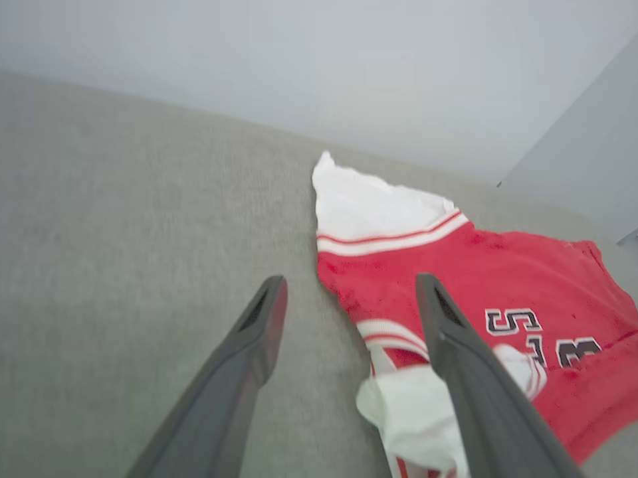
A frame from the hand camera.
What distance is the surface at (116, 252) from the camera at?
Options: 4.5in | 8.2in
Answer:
8.2in
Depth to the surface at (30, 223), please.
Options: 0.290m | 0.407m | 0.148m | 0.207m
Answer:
0.207m
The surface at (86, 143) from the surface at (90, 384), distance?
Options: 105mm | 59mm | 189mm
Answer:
189mm
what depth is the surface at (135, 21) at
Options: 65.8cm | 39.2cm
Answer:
39.2cm
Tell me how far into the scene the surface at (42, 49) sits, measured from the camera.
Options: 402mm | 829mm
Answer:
402mm
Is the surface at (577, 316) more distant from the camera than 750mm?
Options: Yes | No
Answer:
No
